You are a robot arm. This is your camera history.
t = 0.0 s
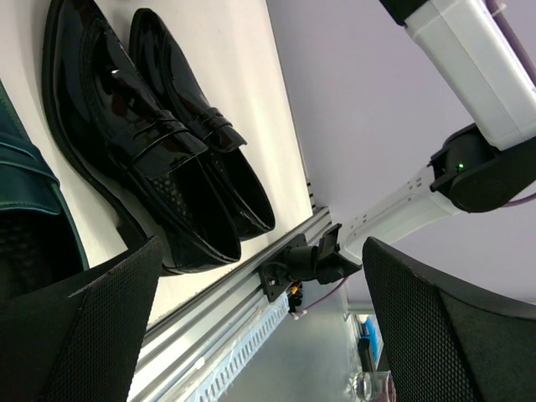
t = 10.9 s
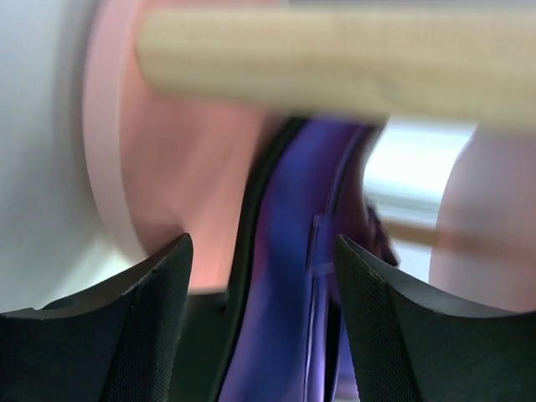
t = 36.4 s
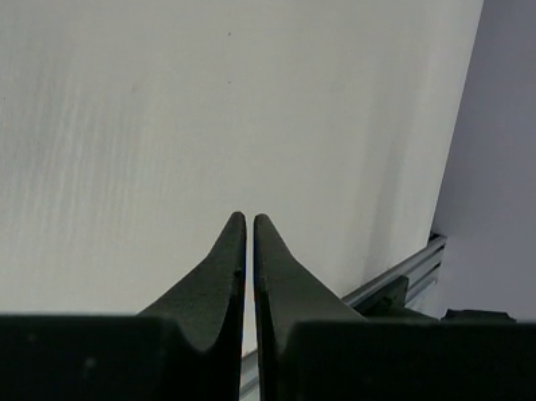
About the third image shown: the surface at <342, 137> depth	39.7 centimetres.
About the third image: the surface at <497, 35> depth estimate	75.9 centimetres.
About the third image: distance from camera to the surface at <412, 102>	51.9 centimetres.
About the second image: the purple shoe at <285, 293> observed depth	19.1 centimetres.
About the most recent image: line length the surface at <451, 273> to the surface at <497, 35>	37.2 centimetres.
